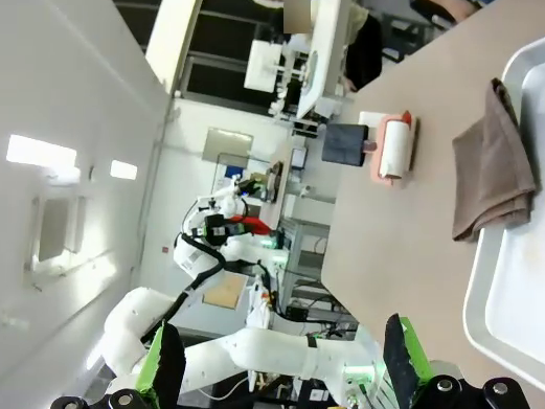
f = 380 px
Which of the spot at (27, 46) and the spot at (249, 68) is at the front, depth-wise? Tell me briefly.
That's the spot at (27, 46).

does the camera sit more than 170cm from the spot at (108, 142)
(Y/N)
Y

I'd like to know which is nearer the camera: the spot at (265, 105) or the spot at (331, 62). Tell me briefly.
The nearer one is the spot at (331, 62).

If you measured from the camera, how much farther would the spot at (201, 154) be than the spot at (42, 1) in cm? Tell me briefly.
By about 342cm.

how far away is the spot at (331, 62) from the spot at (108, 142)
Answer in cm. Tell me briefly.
About 268cm.

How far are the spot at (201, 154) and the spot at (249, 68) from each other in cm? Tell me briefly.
Around 140cm, point to point.

